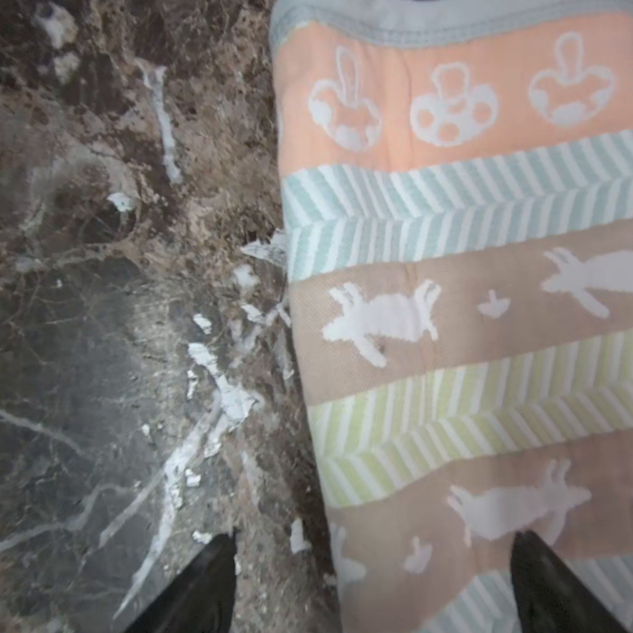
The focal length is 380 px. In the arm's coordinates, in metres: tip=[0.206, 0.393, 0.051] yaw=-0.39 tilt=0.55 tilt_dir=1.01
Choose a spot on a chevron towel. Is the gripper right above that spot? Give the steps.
Chevron towel: at (494, 298)
Where the gripper would land: (363, 526)
Offset right in the image ≈ 0.047 m
Offset up in the image ≈ 0.066 m
Image right, in the arm's axes = (cos(yaw), sin(yaw)) = (cos(-0.39), sin(-0.39)) = (0.925, -0.380)
Image up, in the arm's axes = (-sin(yaw), cos(yaw)) = (0.380, 0.925)
Move = offset right * image right + offset up * image up = 0.047 * (0.925, -0.380) + 0.066 * (0.380, 0.925) = (0.069, 0.043) m
Target = tip + move = (0.206, 0.393) + (0.069, 0.043) = (0.275, 0.436) m
Distance to move = sqrt(0.069^2 + 0.043^2) = 0.081 m
Lined up (within 0.02 m)? 0.081 >= 0.02, so no
